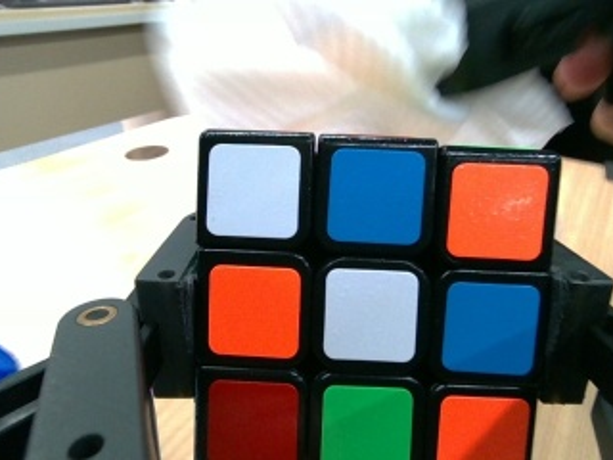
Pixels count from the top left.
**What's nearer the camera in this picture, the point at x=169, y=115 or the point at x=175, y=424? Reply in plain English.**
Comparing how far the point at x=169, y=115 and the point at x=175, y=424 are from the camera, the nearer is the point at x=175, y=424.

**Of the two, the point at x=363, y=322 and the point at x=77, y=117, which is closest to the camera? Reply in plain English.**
When the point at x=363, y=322 and the point at x=77, y=117 are compared by distance to the camera, the closer is the point at x=363, y=322.

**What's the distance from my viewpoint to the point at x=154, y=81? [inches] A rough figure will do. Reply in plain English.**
The picture puts the point at x=154, y=81 at a depth of 69 inches.

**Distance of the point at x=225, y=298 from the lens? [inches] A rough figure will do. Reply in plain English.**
The point at x=225, y=298 has a depth from the camera of 3 inches.

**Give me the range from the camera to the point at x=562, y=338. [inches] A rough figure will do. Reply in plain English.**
The point at x=562, y=338 sits 3 inches from the camera.

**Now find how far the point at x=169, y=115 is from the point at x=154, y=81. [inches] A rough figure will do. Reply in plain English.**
The actual distance between the point at x=154, y=81 and the point at x=169, y=115 is close to 7 inches.

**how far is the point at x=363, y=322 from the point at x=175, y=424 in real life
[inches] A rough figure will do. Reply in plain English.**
The actual distance between the point at x=175, y=424 and the point at x=363, y=322 is close to 6 inches.

